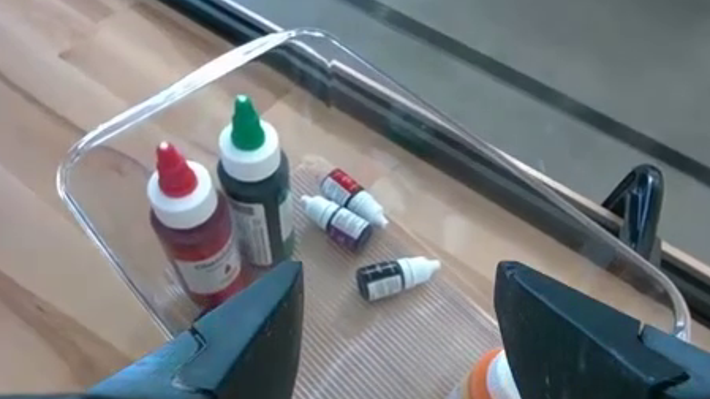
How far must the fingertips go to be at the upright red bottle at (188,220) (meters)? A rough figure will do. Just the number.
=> 0.14
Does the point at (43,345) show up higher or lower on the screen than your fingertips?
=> Lower
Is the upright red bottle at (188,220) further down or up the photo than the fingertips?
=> Up
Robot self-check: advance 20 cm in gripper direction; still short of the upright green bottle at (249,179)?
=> No
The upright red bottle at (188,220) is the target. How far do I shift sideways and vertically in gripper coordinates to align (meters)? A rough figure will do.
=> 0.09 to the left, then 0.03 down
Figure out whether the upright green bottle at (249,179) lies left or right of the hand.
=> left
